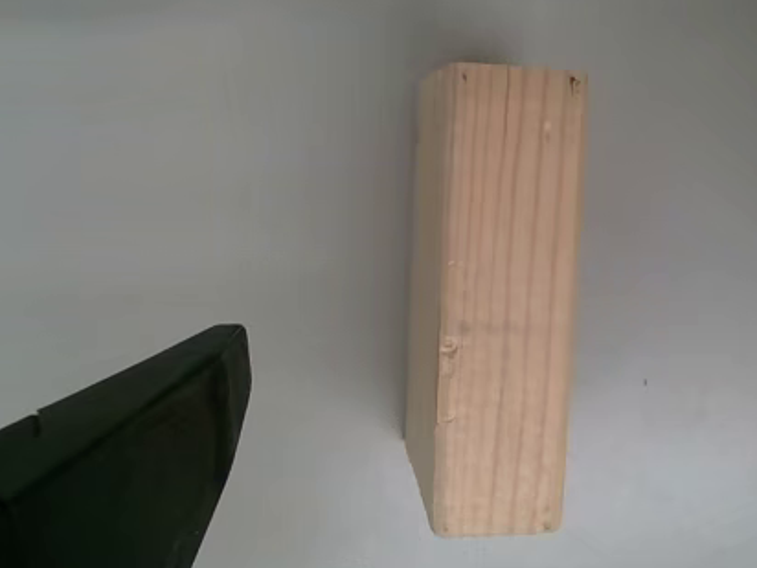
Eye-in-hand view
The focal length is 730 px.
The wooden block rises 64 millimeters from the table.
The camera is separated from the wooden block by 182 millimeters.
